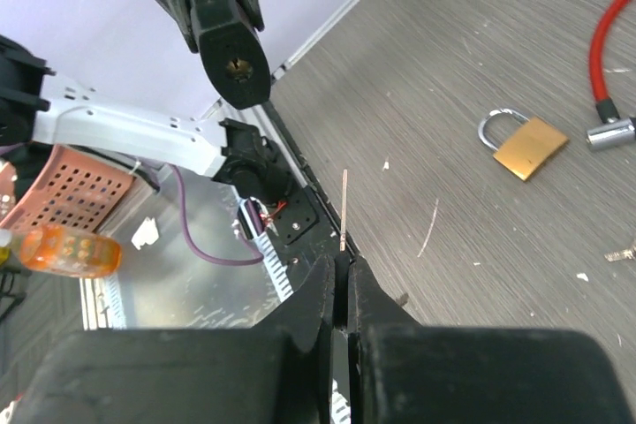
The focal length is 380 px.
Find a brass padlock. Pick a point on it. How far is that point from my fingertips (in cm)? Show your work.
Where the fingertips would meet: at (341, 263), depth ≈ 14.9 cm
Brass padlock: at (536, 140), depth ≈ 43.5 cm
Forward = object depth - fingertip depth = 43.5 - 14.9 = 28.6 cm
Right of the fingertips ≈ 21.8 cm
Down from the fingertips ≈ -10.5 cm
Distance = √(forward² + right² + down²) = √(28.6² + 21.8² + (-10.5)²) = 37.5 cm
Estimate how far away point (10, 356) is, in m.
2.526
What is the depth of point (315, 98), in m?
0.667
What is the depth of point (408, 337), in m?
0.034
